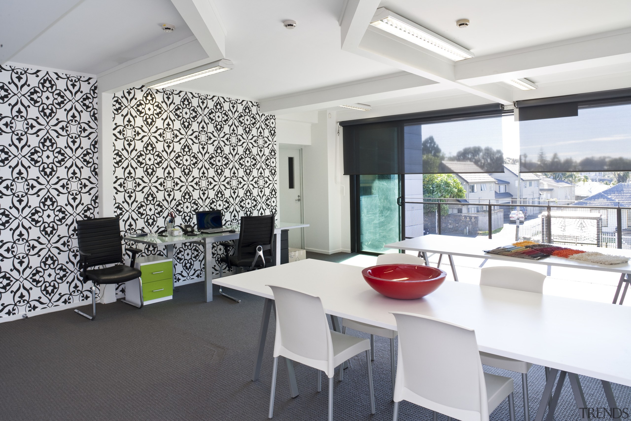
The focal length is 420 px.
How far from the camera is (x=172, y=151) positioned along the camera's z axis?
548 centimetres

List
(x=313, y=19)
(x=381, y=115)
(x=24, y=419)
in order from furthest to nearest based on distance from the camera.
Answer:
(x=381, y=115)
(x=313, y=19)
(x=24, y=419)

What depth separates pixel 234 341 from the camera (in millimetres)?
3717

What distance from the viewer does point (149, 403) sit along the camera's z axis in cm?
269

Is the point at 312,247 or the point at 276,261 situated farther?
the point at 312,247

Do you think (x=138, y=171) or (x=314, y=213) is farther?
(x=314, y=213)

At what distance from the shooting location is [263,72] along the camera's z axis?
4723 millimetres

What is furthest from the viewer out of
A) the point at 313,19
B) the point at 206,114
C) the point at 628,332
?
the point at 206,114

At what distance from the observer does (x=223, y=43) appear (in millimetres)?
3398

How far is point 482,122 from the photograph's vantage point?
6.07 meters

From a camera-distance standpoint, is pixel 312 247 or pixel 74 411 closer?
pixel 74 411

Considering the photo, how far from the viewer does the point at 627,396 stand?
2.68 m

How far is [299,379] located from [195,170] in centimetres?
360

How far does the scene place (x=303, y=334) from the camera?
2.25 metres

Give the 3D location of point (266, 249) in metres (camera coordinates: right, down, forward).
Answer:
(-0.62, 0.49, 5.24)

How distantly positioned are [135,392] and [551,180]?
562cm

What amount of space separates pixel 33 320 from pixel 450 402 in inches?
173

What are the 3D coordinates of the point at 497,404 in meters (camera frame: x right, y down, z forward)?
(0.81, 0.86, 1.86)

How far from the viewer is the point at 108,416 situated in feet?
8.30

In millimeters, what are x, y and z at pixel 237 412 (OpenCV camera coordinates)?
(-480, 1242, 2557)

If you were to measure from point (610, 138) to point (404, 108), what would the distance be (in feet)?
9.34

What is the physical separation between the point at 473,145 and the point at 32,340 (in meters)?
5.87

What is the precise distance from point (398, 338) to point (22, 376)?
2.90 meters
